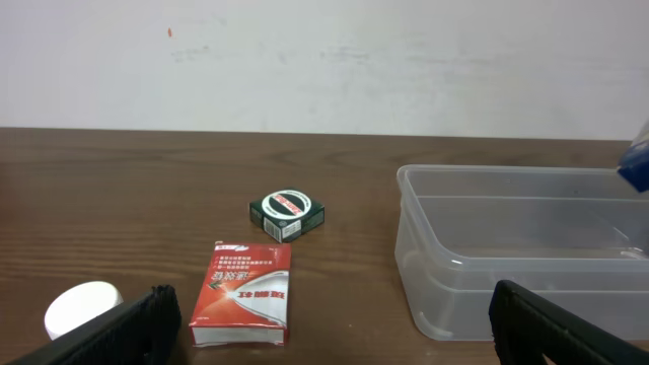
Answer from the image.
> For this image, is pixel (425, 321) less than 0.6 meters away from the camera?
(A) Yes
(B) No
(A) Yes
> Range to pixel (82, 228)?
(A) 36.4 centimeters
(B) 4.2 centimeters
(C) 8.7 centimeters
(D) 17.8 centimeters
(A) 36.4 centimeters
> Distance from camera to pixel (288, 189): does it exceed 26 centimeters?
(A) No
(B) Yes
(B) Yes
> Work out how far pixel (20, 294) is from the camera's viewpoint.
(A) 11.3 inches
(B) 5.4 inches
(A) 11.3 inches
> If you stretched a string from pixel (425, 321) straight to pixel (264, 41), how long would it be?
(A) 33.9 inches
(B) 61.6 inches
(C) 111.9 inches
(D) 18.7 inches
(D) 18.7 inches
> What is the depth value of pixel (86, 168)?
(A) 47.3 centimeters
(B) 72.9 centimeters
(A) 47.3 centimeters
